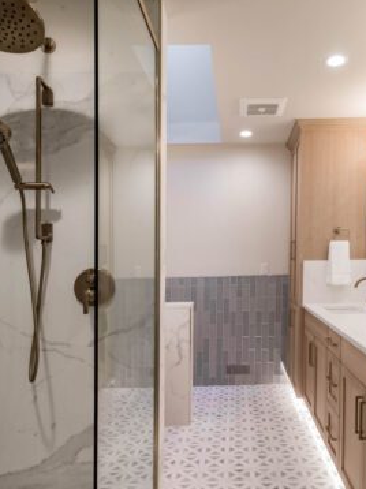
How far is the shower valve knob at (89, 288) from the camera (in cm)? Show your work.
Endpoints: (88, 268), (88, 313)
Actual size ≈ 16.6 cm
Apparent size = 313 - 268 = 45 px
Focal length ≈ 390 px
Distance from the camera = focal length · actual size / apparent size = 390 · 16.6 / 45 = 143.9 cm
